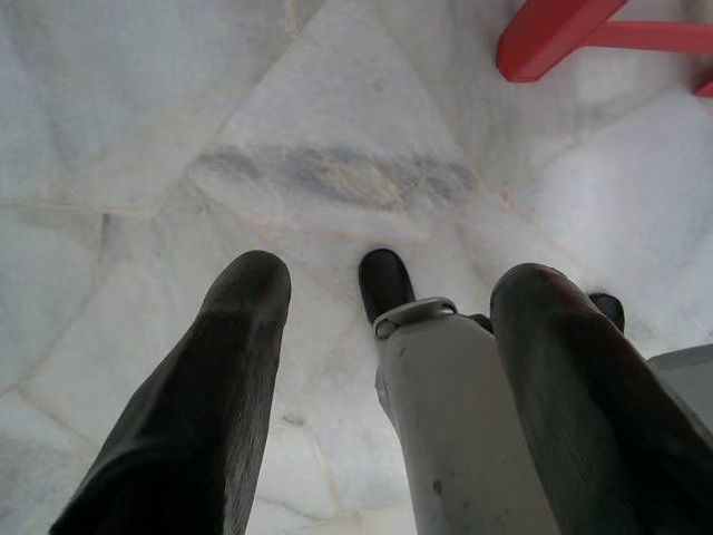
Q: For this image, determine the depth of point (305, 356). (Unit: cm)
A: 64.1 cm
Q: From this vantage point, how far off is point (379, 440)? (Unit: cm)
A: 65.3 cm
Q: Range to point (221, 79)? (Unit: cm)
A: 61.5 cm
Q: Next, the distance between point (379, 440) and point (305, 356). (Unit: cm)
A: 16.6 cm
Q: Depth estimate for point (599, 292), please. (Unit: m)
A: 0.648 m
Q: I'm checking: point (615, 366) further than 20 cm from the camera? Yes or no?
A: no
